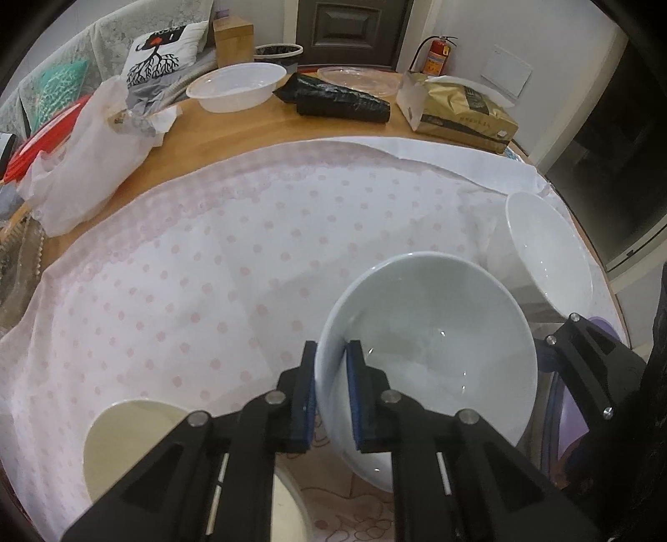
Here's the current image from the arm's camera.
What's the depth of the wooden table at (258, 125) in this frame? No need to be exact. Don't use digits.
Twenty-five centimetres
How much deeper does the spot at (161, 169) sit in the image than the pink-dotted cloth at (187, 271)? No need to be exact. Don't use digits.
Four centimetres
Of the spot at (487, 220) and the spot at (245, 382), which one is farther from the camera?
The spot at (487, 220)
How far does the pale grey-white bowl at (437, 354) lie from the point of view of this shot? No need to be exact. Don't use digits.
Fifteen centimetres
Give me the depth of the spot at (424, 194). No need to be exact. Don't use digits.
Twenty-two centimetres
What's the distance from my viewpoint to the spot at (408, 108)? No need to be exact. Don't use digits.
Twenty-eight centimetres
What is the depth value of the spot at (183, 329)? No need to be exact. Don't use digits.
Fifteen centimetres
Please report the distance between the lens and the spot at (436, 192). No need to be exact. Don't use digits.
Twenty-two centimetres
